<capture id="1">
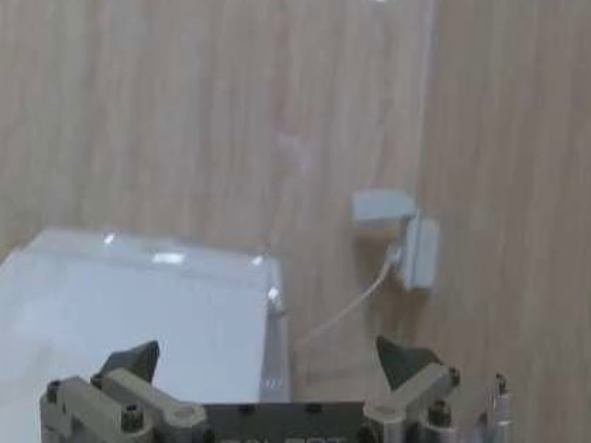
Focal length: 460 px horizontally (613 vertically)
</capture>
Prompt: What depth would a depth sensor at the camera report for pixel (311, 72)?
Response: ~0.940 m.

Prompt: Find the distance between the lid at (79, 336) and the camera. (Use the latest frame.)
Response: ~0.519 m.

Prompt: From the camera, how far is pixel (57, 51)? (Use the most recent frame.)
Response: ~0.894 m.

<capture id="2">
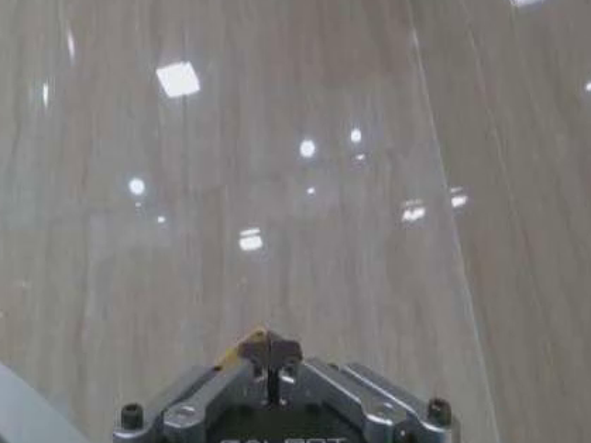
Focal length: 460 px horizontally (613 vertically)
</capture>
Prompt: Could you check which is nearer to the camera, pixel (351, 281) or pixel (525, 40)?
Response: Pixel (525, 40).

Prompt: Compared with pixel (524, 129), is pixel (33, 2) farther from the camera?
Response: Yep.

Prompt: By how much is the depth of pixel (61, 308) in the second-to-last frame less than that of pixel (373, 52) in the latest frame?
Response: 0.383 m.

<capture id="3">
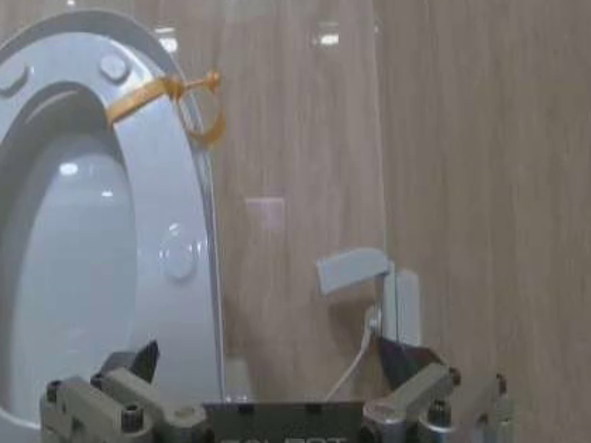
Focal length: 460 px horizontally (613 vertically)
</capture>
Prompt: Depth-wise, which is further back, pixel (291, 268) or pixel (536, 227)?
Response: Pixel (291, 268).

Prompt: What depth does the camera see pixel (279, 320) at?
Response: ~0.828 m.

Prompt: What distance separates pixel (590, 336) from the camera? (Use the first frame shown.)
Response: ~0.436 m.

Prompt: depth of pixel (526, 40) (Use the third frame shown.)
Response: ~0.430 m.

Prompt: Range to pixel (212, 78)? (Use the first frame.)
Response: ~0.923 m.

